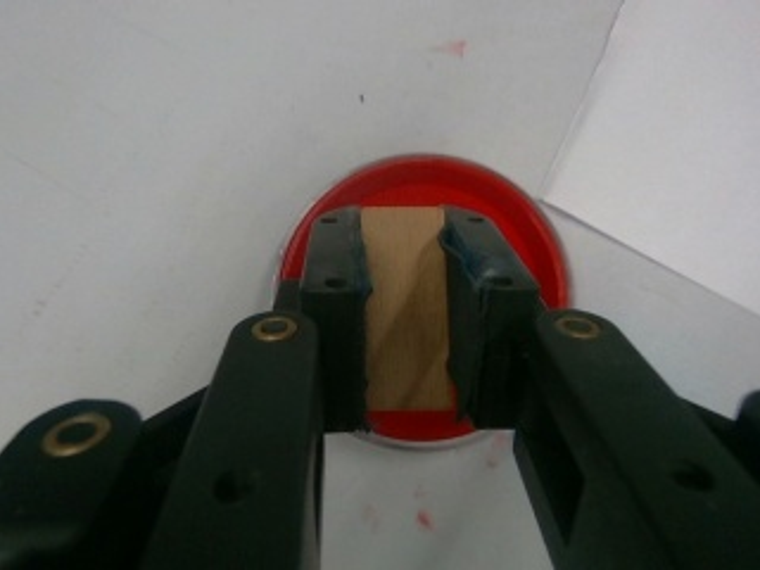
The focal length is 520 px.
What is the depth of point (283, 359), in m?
0.070
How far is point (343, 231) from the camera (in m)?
0.097
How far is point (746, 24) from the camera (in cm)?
15.6
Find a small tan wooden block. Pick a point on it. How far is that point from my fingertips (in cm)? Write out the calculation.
Where the fingertips would meet: pixel (393, 263), depth ≈ 10.8 cm
Small tan wooden block: pixel (407, 302), depth ≈ 9.9 cm
Ahead = object depth - fingertip depth = 9.9 - 10.8 = -0.9 cm
Right of the fingertips ≈ 0.2 cm
Down from the fingertips ≈ 0.8 cm
Total distance = sqrt(ahead^2 + right^2 + down^2) = sqrt((-0.9)^2 + 0.2^2 + 0.8^2) = 1.2 cm
